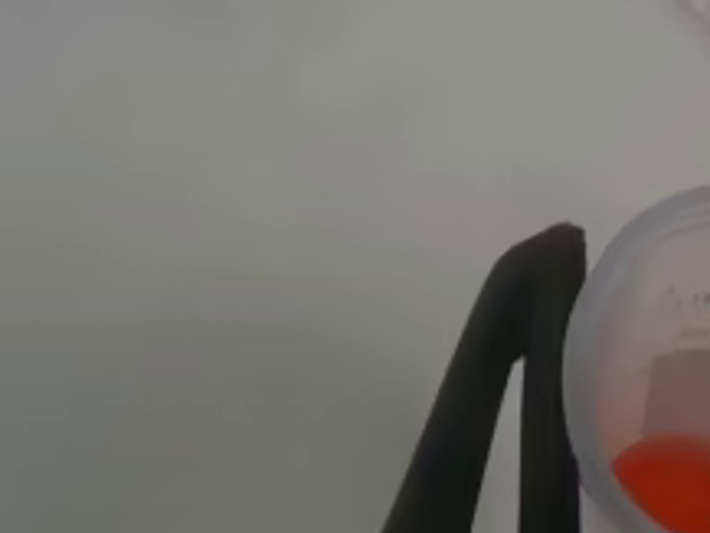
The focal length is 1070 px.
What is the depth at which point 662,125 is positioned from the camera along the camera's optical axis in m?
0.308

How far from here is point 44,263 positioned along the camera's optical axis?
32.9 cm

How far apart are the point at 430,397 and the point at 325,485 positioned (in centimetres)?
3.6

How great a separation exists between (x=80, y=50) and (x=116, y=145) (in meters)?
0.036

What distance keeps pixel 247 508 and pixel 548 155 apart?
0.426ft

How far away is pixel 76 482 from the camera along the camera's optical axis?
30.3 cm

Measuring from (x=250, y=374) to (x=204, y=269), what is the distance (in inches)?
1.36

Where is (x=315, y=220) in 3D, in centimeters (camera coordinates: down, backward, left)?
(-1.3, -31.8, 1.0)

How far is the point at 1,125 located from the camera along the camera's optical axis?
13.73 inches

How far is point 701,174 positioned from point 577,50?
2.19 inches

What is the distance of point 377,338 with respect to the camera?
0.301m

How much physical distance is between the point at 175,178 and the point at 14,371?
0.226 ft

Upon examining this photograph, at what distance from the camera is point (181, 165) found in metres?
0.333

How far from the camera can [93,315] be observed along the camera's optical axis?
320 mm

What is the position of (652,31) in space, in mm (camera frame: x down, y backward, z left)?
(-73, -320, -91)

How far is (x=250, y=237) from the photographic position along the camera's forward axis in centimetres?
32.0

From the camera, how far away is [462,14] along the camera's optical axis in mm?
335

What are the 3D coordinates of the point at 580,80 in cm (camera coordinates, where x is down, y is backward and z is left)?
(-5.7, -31.9, -6.8)
